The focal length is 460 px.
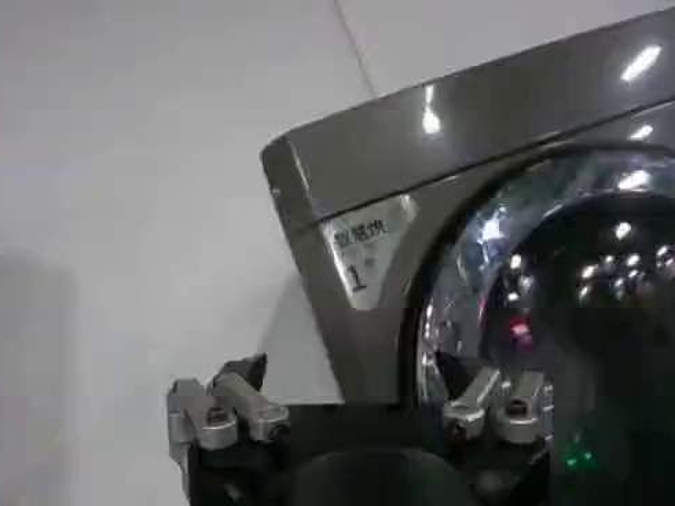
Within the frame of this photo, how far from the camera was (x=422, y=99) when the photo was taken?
2.064 ft

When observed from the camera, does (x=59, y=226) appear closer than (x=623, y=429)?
No

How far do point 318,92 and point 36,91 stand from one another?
0.970 meters

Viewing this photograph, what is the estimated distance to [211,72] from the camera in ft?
5.158

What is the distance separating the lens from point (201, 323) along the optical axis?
135.5cm

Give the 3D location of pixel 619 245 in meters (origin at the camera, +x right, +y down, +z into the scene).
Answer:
(0.373, -0.010, 0.599)

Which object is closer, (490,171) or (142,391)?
(490,171)

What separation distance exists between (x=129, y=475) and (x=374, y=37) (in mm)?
1594

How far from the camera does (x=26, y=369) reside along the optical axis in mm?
1318

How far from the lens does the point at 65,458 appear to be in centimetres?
125.7

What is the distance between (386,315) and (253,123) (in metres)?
1.136

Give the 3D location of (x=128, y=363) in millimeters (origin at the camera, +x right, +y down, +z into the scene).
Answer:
(-615, 326, 1324)

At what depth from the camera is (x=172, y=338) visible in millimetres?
1344

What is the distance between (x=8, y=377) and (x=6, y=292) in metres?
0.258

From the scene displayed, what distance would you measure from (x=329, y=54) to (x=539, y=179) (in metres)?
1.206

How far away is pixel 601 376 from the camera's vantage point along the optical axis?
0.571 metres

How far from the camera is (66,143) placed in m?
1.502

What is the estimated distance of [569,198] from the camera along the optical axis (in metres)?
0.577

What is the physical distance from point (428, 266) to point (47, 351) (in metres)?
1.265

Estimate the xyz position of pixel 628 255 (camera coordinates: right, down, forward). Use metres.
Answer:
(0.385, 0.003, 0.597)

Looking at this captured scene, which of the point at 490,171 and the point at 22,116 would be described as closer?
the point at 490,171
